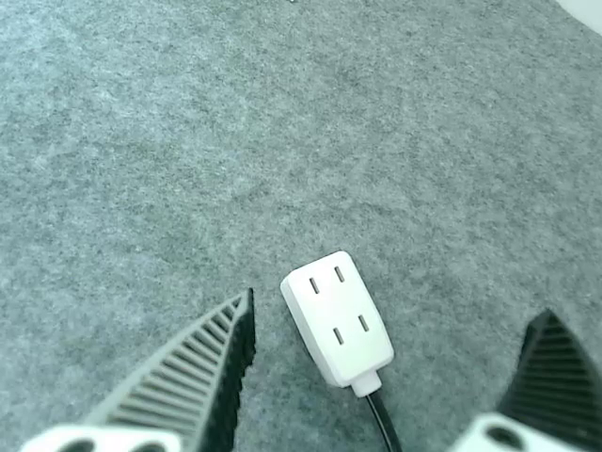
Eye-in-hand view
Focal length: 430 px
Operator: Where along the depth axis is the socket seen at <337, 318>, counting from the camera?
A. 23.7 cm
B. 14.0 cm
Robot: B
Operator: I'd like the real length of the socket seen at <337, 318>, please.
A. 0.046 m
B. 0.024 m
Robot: A
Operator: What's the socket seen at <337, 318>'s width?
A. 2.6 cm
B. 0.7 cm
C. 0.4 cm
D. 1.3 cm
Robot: A
